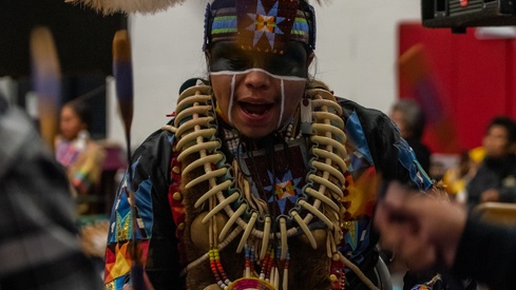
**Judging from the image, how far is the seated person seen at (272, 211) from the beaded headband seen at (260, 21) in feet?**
1.1 ft

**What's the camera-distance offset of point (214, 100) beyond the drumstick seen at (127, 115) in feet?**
2.1 ft

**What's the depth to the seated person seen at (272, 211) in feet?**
9.7 ft

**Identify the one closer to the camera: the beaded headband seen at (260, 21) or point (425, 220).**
point (425, 220)

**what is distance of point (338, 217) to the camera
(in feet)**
9.7 ft

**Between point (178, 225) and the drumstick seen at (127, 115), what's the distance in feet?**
2.0 ft

